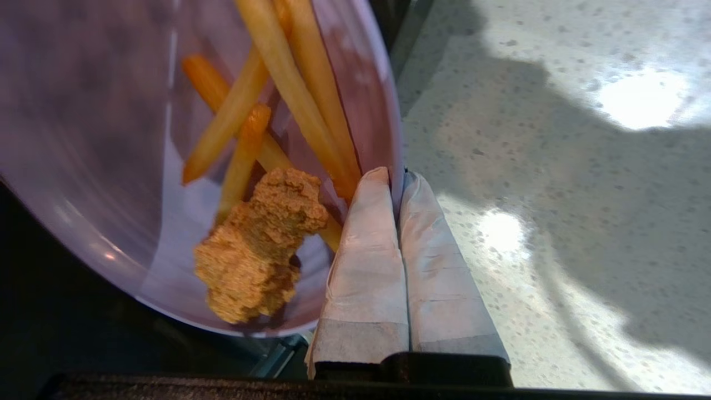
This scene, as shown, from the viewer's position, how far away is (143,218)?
0.206 meters

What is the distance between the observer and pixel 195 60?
0.560 ft

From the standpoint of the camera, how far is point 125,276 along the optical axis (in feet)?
0.641

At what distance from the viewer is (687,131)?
0.143 meters

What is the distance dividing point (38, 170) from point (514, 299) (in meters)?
0.265

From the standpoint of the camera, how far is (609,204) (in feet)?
0.546

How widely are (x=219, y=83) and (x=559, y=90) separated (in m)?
0.151

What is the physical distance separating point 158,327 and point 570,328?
259mm

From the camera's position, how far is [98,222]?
7.78 inches

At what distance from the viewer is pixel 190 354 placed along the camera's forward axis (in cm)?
24.3

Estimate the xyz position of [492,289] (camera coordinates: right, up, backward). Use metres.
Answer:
(0.081, -0.053, -0.213)

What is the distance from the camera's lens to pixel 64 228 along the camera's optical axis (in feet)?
0.621

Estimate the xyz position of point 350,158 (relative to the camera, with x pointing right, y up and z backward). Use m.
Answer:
(-0.002, 0.016, -0.141)

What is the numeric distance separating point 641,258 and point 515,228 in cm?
5.8

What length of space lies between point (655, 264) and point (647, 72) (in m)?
0.091

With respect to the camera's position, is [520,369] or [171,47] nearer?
[171,47]

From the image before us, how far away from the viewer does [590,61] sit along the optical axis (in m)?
0.147

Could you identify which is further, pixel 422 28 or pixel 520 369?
pixel 520 369

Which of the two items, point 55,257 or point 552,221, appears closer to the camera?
point 552,221

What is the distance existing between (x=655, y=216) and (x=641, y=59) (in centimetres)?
7.0

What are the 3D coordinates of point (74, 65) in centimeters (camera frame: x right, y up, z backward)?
(-13.3, 6.4, -17.0)
